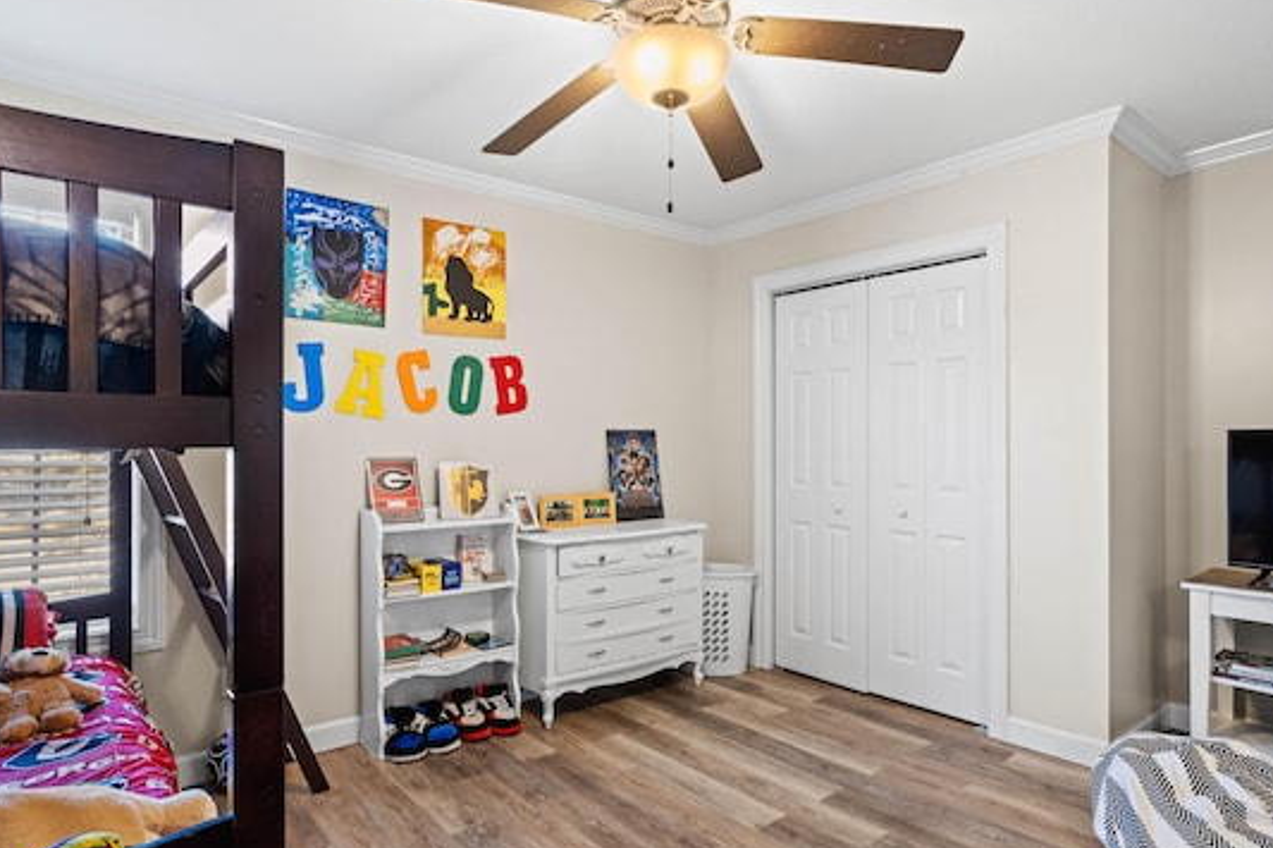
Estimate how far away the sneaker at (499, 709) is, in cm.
327.3
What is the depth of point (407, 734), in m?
2.984
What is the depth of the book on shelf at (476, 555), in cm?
339.0
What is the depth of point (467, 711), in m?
3.188
